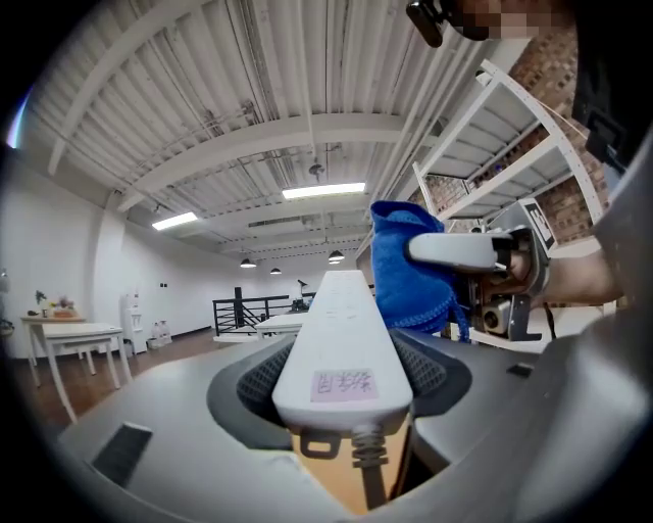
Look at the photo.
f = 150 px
closer: the surface at 300,210 or the cloth near 410,275:
cloth near 410,275
depth at the surface at 195,299 (meters):
3.03
the surface at 237,320 depth value (meters):
3.10
distance between the cloth near 410,275 and the surface at 356,151 (meters):
2.46
distant one of the surface at 234,208, the surface at 356,151:
surface at 234,208
the surface at 203,273 depth from viewpoint (meters):
3.43
Euclidean the surface at 355,127–the surface at 195,299 (meters):
4.76
the surface at 355,127 depth (from camera) (meters):
1.29
